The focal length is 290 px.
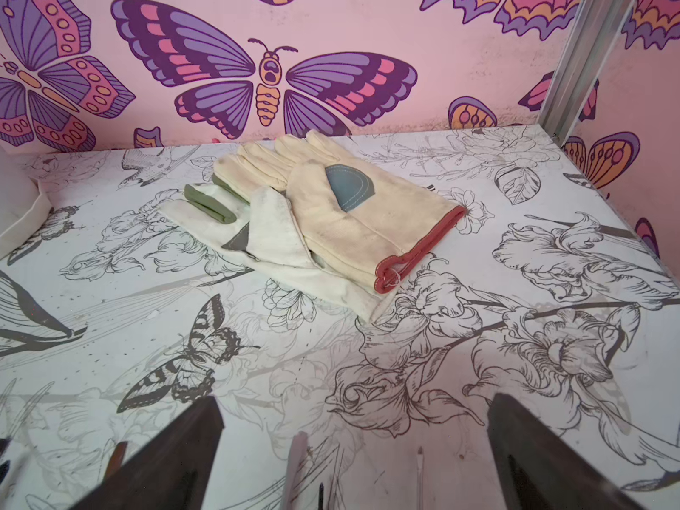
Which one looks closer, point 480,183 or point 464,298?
point 464,298

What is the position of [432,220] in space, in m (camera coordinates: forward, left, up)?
(0.258, -0.085, 0.030)

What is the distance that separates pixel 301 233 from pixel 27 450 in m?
0.215

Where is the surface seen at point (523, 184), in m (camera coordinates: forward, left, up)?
(0.297, -0.197, 0.070)

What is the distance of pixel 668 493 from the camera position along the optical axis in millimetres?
137

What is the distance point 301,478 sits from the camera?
160 millimetres

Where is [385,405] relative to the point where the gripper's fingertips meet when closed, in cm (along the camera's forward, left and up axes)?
(8.2, -2.4, -3.8)

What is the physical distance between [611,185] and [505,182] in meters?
0.138

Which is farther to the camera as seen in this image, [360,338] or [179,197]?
[179,197]

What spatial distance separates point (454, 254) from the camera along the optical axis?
248mm

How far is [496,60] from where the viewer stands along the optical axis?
1.188 ft

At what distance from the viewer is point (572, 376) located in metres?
0.176

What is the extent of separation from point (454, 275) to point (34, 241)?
426 millimetres

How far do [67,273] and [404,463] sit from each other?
0.330 metres

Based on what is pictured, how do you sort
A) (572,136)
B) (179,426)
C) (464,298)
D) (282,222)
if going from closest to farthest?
(179,426), (464,298), (282,222), (572,136)

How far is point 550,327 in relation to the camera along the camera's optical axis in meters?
0.197

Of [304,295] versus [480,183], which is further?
[480,183]

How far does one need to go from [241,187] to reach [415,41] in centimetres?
28.0

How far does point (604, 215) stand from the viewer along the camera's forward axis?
25.6cm

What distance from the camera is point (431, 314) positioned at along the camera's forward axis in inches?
8.44

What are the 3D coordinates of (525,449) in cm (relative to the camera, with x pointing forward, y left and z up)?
(7.6, -5.0, -4.9)

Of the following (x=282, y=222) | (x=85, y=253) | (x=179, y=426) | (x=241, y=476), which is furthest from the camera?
(x=85, y=253)

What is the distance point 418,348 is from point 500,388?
0.053m

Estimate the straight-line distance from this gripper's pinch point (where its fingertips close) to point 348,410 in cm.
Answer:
9.2

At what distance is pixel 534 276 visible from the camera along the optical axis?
22.4cm

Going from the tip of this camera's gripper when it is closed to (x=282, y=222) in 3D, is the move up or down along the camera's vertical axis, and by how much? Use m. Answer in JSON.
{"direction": "up", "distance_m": 0.076}

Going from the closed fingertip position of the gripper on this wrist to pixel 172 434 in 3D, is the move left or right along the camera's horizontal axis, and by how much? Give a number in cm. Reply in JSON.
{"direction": "left", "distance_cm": 4.9}
